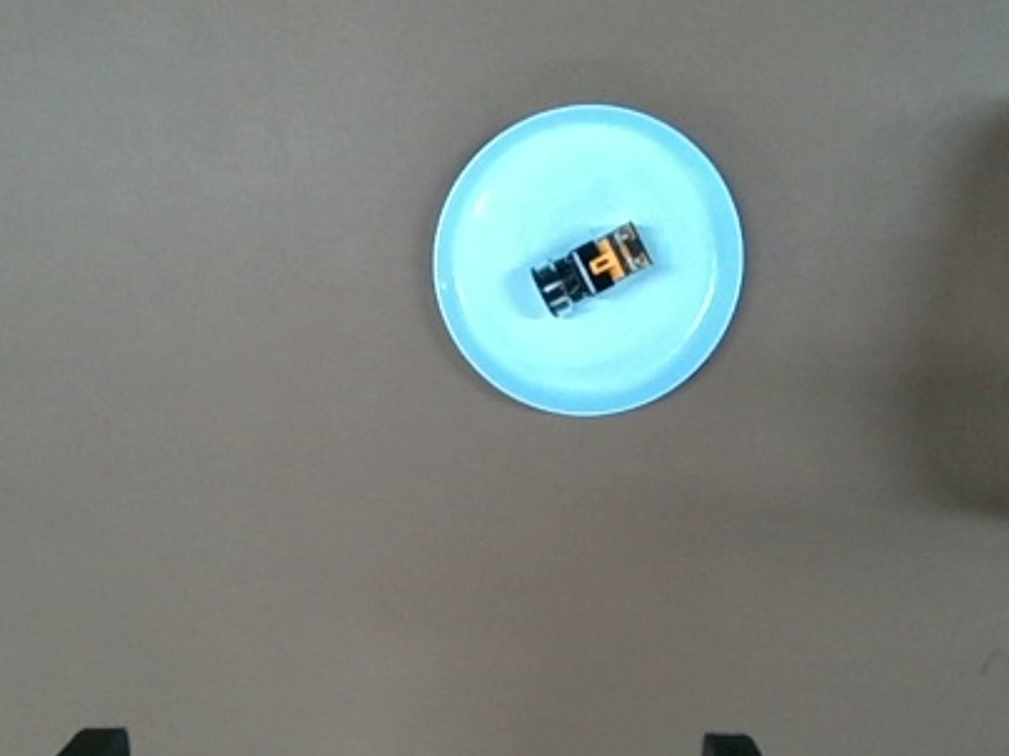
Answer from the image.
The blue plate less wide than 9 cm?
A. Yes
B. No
B
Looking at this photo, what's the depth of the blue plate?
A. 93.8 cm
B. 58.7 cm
B
